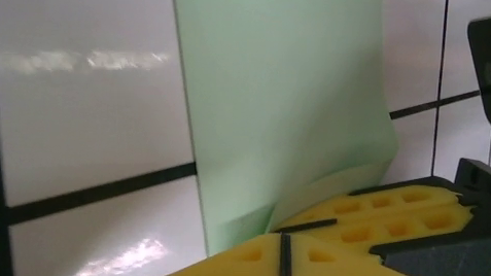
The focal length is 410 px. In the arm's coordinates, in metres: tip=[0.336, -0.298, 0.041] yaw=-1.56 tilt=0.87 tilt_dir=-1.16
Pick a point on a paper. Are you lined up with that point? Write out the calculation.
Paper: at (282, 41)
Spot straight below the gripper: (203, 214)
Gap right in the picture ~ 0.031 m
Gap up in the picture ~ 0.048 m
Picture right, in the arm's axes = (cos(yaw), sin(yaw)) = (cos(-1.56), sin(-1.56)) = (0.011, -1.000)
Picture up, in the arm's axes = (-sin(yaw), cos(yaw)) = (1.000, 0.011)
Move = gap right * picture right + gap up * picture up = 0.031 * (0.011, -1.000) + 0.048 * (1.000, 0.011) = (0.048, -0.030) m
New position = tip + move = (0.336, -0.298) + (0.048, -0.030) = (0.384, -0.328) m
Distance to move = sqrt(0.048**2 + (-0.030)**2) = 0.057 m
Lined up (within 0.02 m)? 0.057 >= 0.02, so no
